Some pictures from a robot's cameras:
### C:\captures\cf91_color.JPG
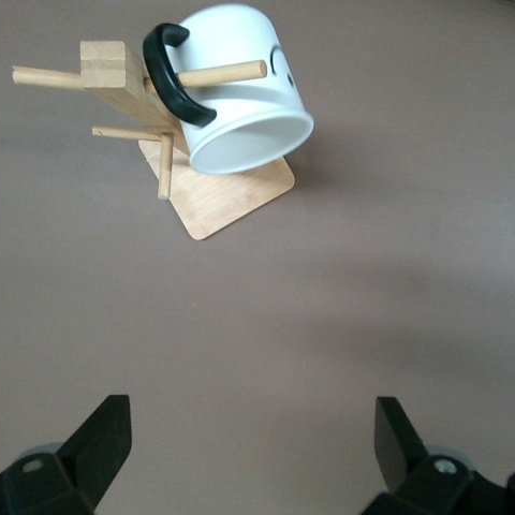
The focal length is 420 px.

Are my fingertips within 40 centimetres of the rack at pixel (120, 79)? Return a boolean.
true
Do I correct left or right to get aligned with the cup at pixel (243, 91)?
Hmm, left.
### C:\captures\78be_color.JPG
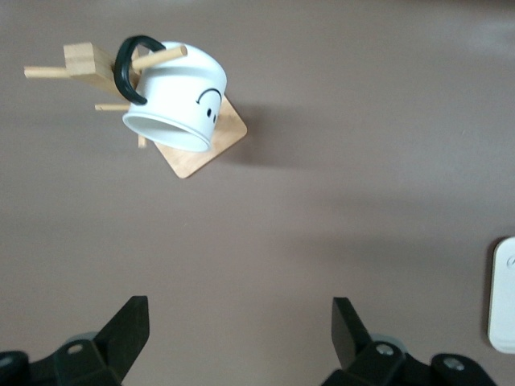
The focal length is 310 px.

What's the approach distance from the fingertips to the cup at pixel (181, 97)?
Roughly 14.0 centimetres ahead of the tips.
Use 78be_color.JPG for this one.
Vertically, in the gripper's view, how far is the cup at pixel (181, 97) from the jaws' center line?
Nudge it 14.4 centimetres up.
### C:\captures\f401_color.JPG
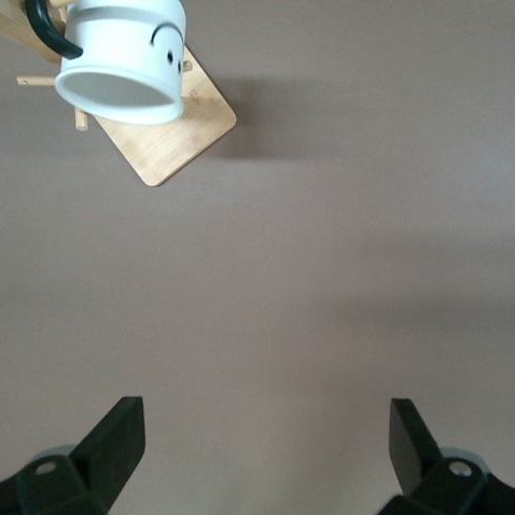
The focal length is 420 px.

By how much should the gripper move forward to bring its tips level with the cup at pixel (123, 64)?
Looks like 14.3 centimetres.
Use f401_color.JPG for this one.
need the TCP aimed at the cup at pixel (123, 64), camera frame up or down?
The answer is up.
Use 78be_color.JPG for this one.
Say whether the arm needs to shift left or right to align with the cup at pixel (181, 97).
Left, no doubt.
